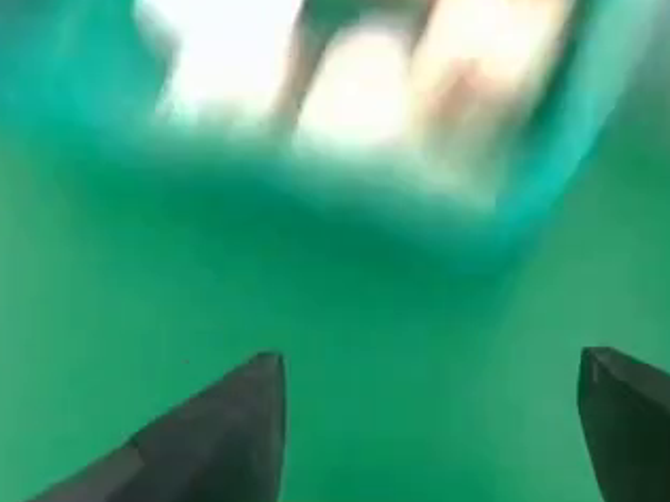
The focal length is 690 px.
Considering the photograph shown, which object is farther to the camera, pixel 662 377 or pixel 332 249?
pixel 332 249

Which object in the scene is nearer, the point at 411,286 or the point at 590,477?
the point at 590,477

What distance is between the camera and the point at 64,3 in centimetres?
24.2

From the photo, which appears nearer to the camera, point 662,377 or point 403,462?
point 662,377

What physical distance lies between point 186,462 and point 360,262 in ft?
0.503

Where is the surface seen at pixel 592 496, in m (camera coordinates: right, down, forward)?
(0.071, 0.068, 0.185)

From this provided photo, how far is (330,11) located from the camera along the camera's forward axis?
226 millimetres

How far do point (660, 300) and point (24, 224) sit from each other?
0.687ft

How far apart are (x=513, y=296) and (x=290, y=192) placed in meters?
0.080

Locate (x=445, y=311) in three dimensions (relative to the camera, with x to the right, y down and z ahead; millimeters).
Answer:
(34, 19, 211)

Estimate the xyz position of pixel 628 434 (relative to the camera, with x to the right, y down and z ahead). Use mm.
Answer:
(38, 24, 87)

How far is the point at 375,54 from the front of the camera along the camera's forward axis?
0.219 metres

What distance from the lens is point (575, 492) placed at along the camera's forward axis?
0.186 m

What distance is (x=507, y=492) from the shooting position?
0.188 m

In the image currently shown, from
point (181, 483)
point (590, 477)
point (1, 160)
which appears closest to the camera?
point (181, 483)

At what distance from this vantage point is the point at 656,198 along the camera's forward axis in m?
0.218

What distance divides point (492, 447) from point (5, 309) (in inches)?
6.33

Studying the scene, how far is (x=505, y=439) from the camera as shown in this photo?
0.194 meters

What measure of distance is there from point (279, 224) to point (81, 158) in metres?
0.078

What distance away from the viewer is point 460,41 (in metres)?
0.214

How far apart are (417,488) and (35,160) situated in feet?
0.572

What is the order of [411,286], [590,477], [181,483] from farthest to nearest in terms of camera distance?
[411,286]
[590,477]
[181,483]

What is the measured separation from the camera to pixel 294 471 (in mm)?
197
